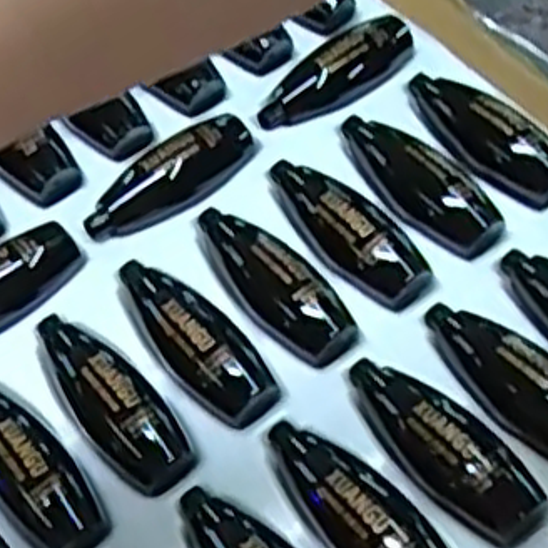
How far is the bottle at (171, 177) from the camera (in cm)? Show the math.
Endpoints: (83, 225), (250, 130)
Real size ≈ 10.2 cm
Size in pixels = √((250 - 83)² + (225 - 130)²) = 192 px
Focal length ≈ 1020 px
Depth = focal length × real size / size in pixels = 1020 × 10.2 / 192 = 54.2 cm
